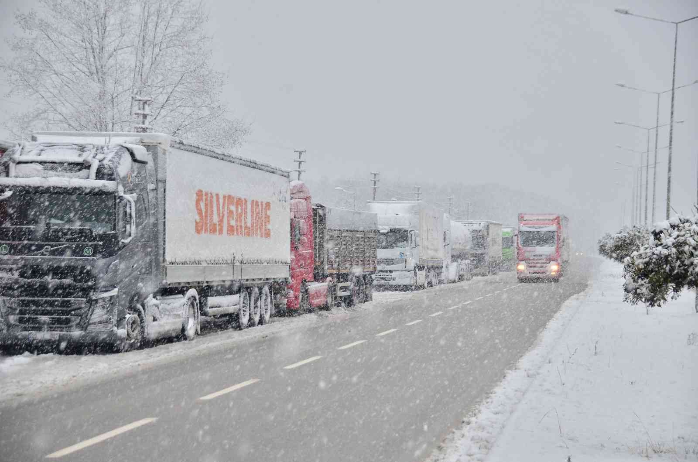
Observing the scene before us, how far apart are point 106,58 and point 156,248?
19687 millimetres

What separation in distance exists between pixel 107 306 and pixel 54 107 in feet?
67.5

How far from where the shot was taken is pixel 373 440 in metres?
7.59

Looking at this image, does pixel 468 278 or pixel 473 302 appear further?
pixel 468 278

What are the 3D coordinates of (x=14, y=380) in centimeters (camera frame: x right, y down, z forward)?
(-442, 197, 1098)

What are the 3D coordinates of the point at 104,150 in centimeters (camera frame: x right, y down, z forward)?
(-416, -137, 1413)

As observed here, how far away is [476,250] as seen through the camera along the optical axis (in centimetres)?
5922

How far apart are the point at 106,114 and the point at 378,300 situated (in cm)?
1269

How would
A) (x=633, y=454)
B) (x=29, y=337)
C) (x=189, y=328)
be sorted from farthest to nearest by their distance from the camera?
1. (x=189, y=328)
2. (x=29, y=337)
3. (x=633, y=454)

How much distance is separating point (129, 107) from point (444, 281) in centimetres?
2022

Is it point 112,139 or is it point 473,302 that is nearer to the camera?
point 112,139

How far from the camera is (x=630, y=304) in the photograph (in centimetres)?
2508

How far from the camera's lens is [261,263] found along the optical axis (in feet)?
64.6

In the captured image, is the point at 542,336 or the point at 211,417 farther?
the point at 542,336

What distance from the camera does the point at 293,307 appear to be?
22.1 metres

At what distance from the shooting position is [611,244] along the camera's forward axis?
4791 cm

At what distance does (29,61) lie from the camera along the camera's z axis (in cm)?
3067

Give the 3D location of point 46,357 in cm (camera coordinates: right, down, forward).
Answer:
(-488, 204, 1341)

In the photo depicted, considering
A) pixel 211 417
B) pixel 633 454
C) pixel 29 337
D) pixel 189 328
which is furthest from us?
pixel 189 328

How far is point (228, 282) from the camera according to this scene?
693 inches

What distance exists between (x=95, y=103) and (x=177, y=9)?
5.32m

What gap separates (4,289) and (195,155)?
4.63 m

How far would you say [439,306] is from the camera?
87.1ft
